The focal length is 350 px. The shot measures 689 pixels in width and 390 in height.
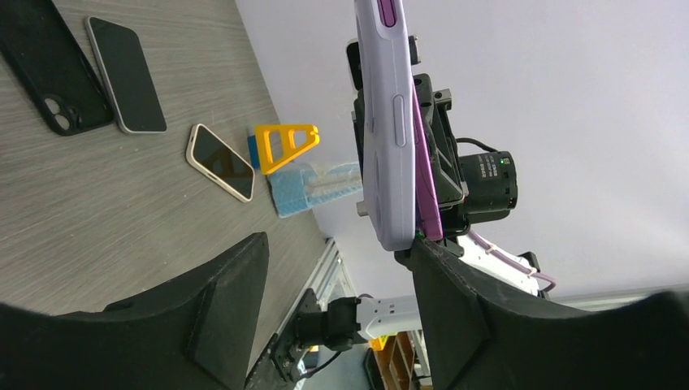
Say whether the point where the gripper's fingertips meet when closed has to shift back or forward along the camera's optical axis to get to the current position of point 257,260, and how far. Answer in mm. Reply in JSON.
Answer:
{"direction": "back", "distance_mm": 18}

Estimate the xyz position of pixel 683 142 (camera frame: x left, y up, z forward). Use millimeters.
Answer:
(-676, 107, 693)

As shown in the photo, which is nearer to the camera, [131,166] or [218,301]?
[218,301]

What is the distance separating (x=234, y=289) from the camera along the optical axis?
0.336ft

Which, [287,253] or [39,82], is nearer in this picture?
[39,82]

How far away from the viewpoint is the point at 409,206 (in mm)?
132

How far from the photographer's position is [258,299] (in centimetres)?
13.2

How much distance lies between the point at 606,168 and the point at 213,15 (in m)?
0.869

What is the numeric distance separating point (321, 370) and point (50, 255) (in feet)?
1.866

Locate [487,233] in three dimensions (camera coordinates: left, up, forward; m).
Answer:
(-0.350, -0.092, 0.854)

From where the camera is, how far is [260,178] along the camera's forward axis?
70.7cm

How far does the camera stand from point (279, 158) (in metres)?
0.672

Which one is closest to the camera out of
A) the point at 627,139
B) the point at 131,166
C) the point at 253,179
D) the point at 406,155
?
the point at 406,155

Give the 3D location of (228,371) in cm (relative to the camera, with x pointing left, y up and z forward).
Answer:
(3.3, -4.9, 9.8)

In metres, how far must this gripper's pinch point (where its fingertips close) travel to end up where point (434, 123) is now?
0.143

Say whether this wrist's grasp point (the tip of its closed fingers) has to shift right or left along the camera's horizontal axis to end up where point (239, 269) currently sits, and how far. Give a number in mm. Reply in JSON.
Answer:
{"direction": "left", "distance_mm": 29}

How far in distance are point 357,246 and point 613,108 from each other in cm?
65.4

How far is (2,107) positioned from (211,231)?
0.282 meters

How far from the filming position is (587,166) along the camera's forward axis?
0.749 meters

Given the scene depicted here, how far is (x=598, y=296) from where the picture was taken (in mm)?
843

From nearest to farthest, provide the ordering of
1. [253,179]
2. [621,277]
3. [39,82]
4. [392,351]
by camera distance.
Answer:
[39,82] → [253,179] → [621,277] → [392,351]

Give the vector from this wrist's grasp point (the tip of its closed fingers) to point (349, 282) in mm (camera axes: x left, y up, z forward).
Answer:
(-18, -230, 859)

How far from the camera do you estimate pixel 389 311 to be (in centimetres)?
61.2

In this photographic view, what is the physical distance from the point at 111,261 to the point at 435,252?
402 mm

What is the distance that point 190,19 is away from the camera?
1.999 ft

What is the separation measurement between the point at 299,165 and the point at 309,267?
0.807 ft

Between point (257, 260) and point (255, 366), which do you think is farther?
point (255, 366)
